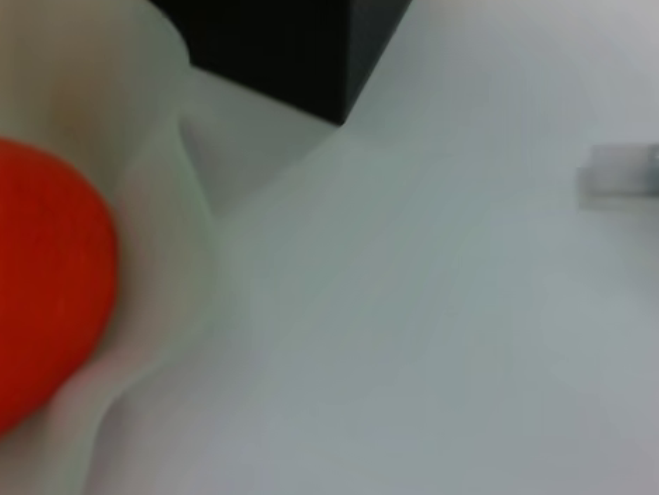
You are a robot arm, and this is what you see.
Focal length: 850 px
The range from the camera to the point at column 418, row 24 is 30.7 cm.
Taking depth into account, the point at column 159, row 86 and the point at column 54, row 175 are 3.8 cm apart.
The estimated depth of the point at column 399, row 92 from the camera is 29.5 cm.
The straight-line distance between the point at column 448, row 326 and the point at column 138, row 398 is 9.4 cm.
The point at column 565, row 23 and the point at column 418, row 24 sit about 5.2 cm from each other.
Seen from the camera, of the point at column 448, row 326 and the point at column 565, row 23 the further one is the point at column 565, row 23.
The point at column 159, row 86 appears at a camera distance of 23.4 cm.
